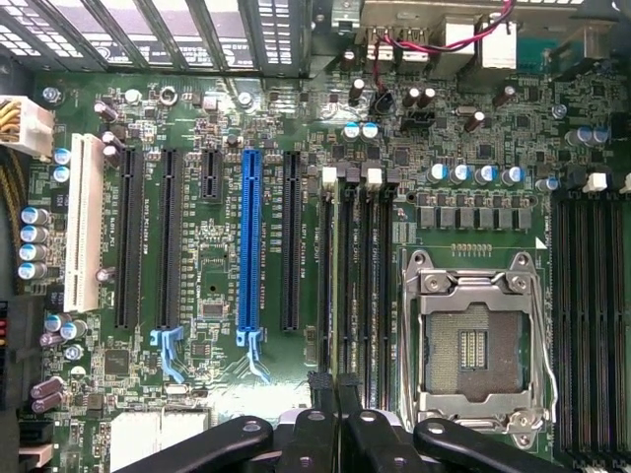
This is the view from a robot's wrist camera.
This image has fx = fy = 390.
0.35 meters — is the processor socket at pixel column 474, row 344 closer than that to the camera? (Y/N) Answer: Y.
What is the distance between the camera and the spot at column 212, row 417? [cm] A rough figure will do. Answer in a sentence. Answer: In camera coordinates, the spot at column 212, row 417 has a depth of 20 centimeters.
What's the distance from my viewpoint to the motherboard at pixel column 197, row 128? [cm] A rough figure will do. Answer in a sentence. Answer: The estimated depth of the motherboard at pixel column 197, row 128 from the camera is 21 centimeters.
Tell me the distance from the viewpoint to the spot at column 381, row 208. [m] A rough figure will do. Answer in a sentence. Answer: The spot at column 381, row 208 lies at roughly 0.21 meters from the camera.
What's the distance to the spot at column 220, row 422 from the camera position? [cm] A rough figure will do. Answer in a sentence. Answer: The distance between the lens and the spot at column 220, row 422 is 20 centimeters.
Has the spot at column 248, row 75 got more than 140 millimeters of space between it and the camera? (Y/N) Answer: Y.
